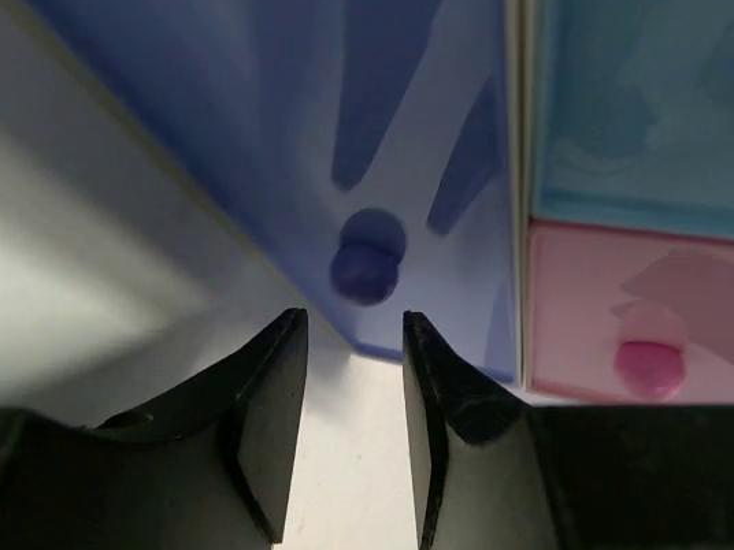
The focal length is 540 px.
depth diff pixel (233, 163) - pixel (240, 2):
45 millimeters
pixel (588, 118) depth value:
84 millimeters
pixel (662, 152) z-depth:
86 millimeters
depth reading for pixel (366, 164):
110 millimeters
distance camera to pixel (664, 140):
83 millimeters
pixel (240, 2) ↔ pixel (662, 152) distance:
71 millimeters
